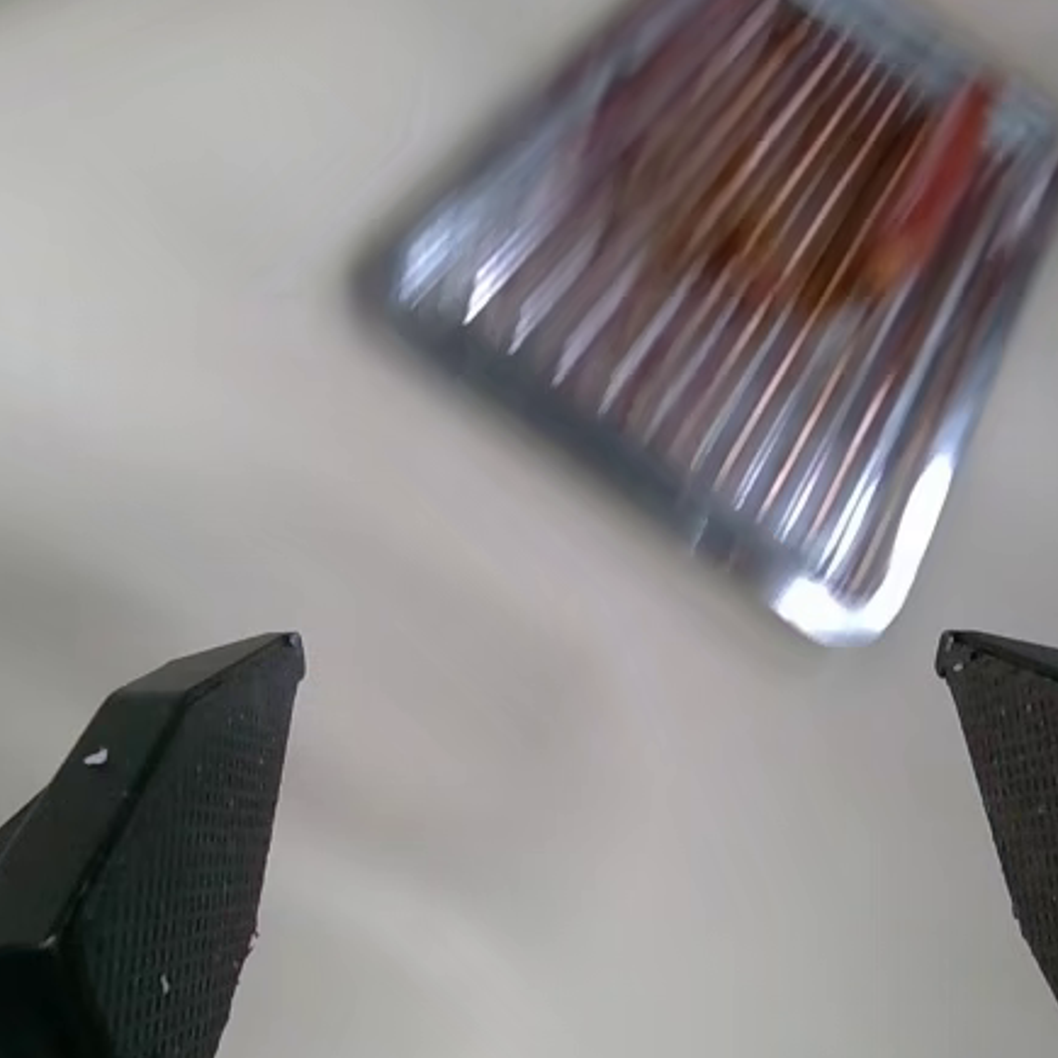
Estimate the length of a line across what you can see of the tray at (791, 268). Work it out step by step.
True size ≈ 14.3 cm
Edges: (544, 84), (979, 408)
Size in the image = √((979 − 544)² + (408 − 84)²) = 542 px
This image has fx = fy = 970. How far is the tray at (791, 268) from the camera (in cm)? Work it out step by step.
Depth = focal length × true size ÷ size in the image = 970 × 14.3 ÷ 542 = 25.6 cm
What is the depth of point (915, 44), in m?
0.312
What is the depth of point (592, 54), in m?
0.261
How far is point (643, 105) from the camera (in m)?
0.260
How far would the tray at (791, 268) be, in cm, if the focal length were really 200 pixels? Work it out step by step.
Depth = focal length × true size ÷ size in the image = 200 × 14.3 ÷ 542 = 5.3 cm
